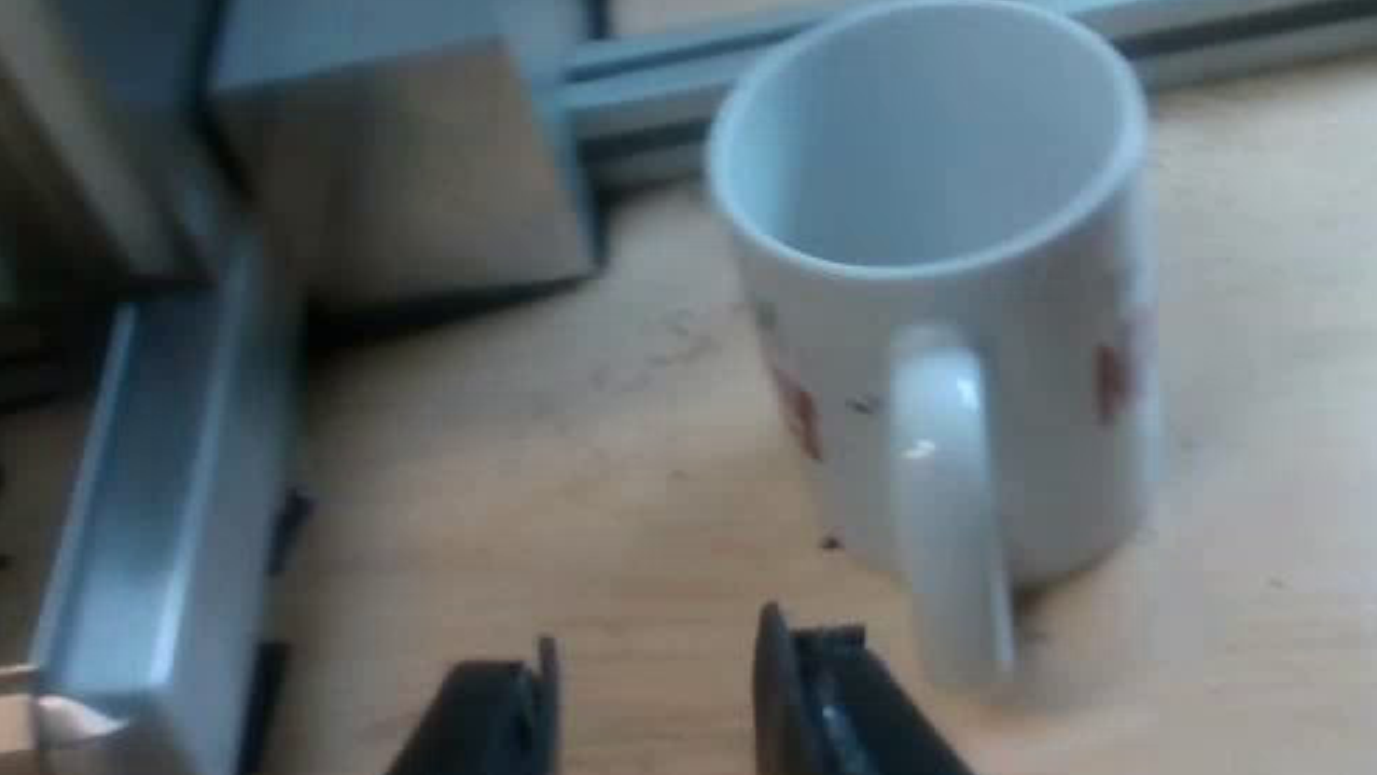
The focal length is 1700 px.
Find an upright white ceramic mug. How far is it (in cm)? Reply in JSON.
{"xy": [927, 281], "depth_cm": 30.0}
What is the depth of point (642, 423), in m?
0.42
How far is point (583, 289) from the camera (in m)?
0.46
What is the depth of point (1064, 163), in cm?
34.9
